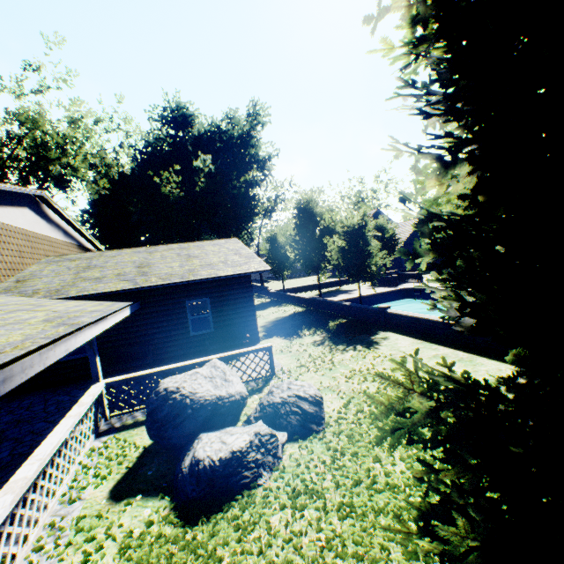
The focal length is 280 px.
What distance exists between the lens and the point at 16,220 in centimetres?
1317

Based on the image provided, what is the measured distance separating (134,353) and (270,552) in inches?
411

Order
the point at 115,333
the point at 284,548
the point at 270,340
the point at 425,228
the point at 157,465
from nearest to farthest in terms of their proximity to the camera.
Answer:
1. the point at 425,228
2. the point at 284,548
3. the point at 157,465
4. the point at 115,333
5. the point at 270,340

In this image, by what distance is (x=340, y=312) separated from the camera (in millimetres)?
17578

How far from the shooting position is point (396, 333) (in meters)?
12.2

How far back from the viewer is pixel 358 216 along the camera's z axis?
15.5 metres

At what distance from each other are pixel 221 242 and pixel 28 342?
14.2m

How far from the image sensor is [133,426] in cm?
723

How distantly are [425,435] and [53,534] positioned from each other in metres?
6.36

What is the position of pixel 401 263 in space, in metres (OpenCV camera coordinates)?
(17.29, -2.74, 40.84)

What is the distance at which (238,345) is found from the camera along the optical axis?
13.4 meters

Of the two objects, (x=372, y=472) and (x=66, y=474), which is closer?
(x=372, y=472)

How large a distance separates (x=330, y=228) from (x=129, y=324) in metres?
14.3

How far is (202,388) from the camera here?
612 cm

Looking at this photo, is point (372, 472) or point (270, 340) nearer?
point (372, 472)

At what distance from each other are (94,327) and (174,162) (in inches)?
2193

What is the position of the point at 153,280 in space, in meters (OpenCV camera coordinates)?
(-5.09, -0.05, 11.20)

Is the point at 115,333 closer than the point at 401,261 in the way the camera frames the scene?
Yes

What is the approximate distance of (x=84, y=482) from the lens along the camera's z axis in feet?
17.7

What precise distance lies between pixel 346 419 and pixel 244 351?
3.77 meters

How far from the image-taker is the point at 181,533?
399 centimetres

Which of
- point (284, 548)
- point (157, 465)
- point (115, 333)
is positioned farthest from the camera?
point (115, 333)

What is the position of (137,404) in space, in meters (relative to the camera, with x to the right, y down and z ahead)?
(-4.16, 3.53, 8.09)
